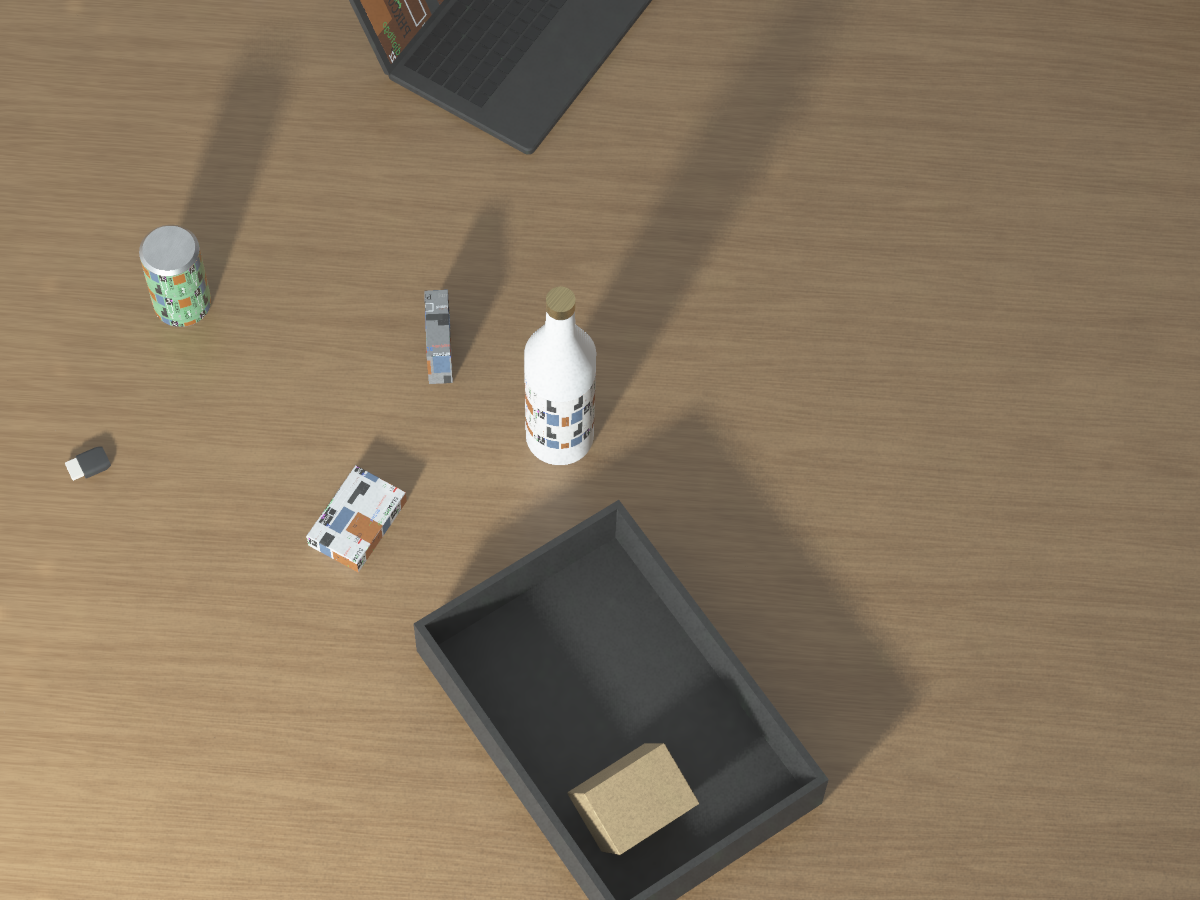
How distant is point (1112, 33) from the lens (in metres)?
3.190

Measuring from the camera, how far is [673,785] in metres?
2.659

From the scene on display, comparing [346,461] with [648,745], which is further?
[346,461]

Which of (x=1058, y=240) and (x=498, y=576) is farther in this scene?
(x=1058, y=240)

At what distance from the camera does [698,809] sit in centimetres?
273.2

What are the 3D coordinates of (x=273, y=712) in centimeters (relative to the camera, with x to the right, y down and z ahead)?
(-34.5, 27.8, 277.6)

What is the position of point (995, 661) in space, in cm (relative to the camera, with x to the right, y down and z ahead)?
(42.4, 22.7, 281.5)

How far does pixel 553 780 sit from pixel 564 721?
2.63 inches

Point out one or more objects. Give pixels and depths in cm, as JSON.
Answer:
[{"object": "box", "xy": [633, 798], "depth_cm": 264.7}, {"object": "bottle", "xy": [560, 384], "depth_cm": 274.6}]

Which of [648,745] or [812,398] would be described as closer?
[648,745]

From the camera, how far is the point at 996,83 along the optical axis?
3.154 m

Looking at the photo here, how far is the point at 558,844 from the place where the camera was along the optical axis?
2.677m

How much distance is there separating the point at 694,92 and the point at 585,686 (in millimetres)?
775

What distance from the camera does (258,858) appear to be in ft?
8.868

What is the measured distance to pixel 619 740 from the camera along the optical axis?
2.765m

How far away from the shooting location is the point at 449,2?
318.0 cm

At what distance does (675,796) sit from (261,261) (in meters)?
0.822

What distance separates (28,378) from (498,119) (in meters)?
0.627
